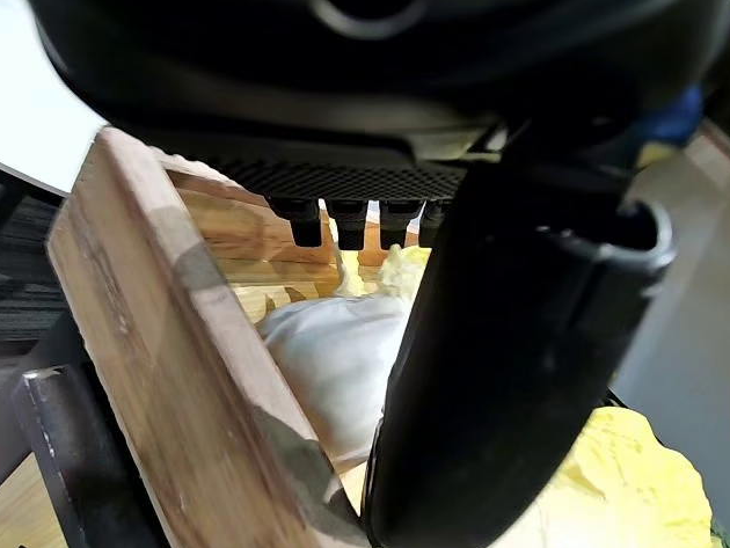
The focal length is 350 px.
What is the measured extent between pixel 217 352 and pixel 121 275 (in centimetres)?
5.5

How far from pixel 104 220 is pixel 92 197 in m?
0.013

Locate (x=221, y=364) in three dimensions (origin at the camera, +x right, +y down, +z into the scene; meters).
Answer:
(-0.035, 0.022, 0.087)

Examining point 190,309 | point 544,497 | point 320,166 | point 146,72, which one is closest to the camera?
point 146,72

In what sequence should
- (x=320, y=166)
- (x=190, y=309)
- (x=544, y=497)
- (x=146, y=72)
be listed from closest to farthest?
(x=146, y=72)
(x=320, y=166)
(x=190, y=309)
(x=544, y=497)

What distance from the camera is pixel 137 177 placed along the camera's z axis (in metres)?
0.116

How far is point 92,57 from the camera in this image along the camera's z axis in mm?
45

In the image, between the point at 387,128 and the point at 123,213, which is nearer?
the point at 387,128

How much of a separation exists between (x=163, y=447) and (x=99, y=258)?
69mm

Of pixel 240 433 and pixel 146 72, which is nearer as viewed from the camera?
pixel 146 72

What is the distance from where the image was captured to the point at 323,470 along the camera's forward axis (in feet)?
0.272

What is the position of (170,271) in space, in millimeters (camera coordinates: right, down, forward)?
(-53, 0, 100)

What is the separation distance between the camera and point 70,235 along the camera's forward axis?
0.465 feet

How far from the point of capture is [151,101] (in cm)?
5.0

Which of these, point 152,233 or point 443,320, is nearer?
point 443,320

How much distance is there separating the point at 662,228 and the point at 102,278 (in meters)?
0.152

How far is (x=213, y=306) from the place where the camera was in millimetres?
96

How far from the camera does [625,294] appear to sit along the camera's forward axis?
0.043 m

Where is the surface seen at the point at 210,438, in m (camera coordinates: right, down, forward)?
(-0.040, 0.042, 0.090)

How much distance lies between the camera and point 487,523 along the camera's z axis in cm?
5.9

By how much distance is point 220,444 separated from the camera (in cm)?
8.8

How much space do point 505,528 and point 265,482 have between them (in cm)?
5.2

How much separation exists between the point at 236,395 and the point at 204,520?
0.134ft
